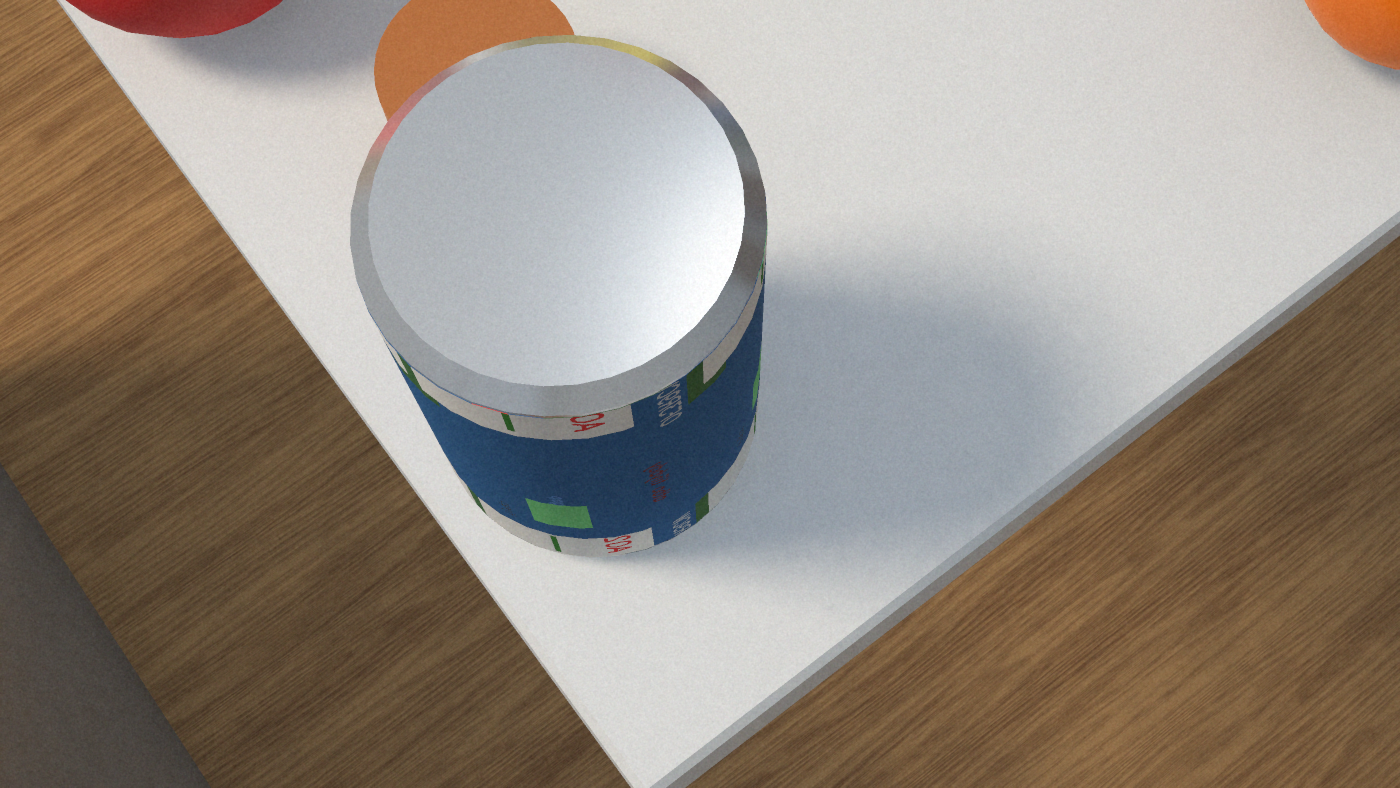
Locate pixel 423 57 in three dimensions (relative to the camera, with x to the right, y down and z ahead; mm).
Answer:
(-64, -78, 395)

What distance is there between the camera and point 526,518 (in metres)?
0.36

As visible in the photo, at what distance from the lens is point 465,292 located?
11.58 inches

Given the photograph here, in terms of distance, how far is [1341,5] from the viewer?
400 mm

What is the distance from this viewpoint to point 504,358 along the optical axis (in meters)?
0.29

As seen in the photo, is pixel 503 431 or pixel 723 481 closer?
pixel 503 431

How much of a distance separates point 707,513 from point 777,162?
93mm

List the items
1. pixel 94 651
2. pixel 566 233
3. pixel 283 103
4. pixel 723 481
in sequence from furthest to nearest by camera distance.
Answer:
pixel 94 651, pixel 283 103, pixel 723 481, pixel 566 233

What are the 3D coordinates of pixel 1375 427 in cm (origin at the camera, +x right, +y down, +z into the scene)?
(48.3, 2.4, 122.4)

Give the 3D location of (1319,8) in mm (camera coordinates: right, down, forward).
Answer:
(148, -92, 409)

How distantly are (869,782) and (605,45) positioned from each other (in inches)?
35.74

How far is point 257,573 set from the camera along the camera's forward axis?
1.20 meters

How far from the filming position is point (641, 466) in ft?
1.07

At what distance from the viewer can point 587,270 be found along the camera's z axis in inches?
11.62

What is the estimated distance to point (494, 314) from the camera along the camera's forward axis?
293 mm

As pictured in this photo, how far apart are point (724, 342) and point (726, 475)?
0.08m

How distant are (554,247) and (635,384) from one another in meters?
0.03

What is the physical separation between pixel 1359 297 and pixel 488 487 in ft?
3.45

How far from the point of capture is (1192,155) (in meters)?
0.42

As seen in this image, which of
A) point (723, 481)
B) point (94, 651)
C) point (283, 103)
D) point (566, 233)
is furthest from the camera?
point (94, 651)

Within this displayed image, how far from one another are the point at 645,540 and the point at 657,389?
0.308 ft

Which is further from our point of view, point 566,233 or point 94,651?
point 94,651

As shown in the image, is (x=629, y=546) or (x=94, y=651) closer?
(x=629, y=546)
